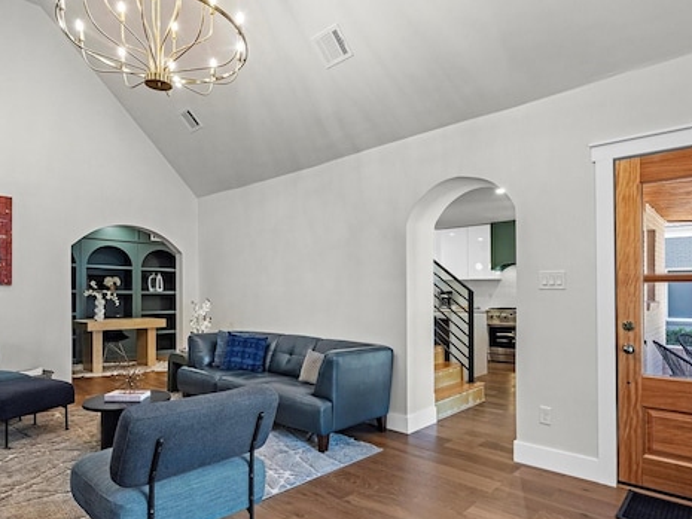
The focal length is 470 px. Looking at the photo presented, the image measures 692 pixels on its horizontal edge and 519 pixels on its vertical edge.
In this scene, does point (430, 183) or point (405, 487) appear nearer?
point (405, 487)

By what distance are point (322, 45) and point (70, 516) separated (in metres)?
3.77

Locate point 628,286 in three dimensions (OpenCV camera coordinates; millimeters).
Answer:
(1838, 179, 3041)

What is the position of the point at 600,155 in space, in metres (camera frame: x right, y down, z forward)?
(1.70, -0.69, 3.17)

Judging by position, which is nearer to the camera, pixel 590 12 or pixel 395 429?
pixel 590 12

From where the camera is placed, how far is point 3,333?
17.1ft

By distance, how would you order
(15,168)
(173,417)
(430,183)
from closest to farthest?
(173,417) < (430,183) < (15,168)

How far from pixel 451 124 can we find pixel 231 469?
10.4 ft

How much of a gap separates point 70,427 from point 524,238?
4382mm

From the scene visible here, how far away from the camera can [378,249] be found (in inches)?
179

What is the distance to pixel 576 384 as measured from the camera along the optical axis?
3210 mm

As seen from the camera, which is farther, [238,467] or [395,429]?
[395,429]

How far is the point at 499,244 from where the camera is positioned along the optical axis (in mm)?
8839

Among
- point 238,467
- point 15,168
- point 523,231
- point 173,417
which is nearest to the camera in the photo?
point 173,417

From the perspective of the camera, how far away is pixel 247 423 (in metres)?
2.09

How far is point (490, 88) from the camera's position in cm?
358

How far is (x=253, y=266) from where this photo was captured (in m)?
6.05

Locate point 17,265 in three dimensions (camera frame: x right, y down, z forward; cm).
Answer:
(-376, 8, 535)

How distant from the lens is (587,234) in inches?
126

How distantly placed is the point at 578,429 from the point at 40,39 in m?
6.79

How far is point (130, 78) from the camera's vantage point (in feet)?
18.9

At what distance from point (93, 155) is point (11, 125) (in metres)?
0.88

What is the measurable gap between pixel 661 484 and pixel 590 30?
285 cm
